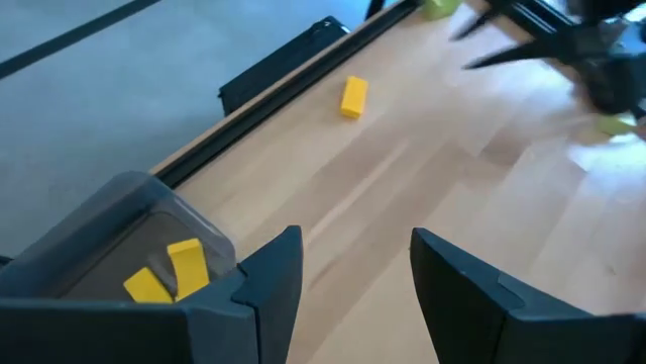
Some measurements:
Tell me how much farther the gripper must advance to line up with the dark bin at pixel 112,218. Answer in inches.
8.1 in forward.
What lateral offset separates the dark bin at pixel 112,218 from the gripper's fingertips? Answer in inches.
Roughly 9.1 in to the left for the dark bin at pixel 112,218.
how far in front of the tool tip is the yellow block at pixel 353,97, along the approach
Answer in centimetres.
Around 37.9 cm forward.
